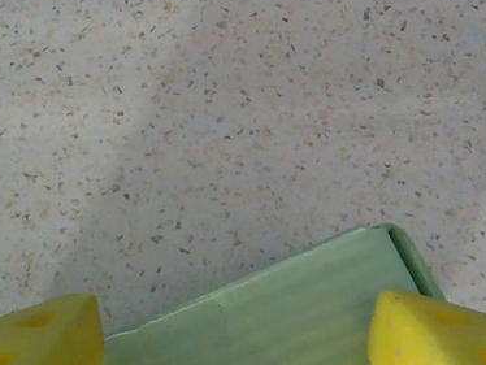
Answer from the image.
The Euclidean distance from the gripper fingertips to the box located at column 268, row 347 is 0.3in.
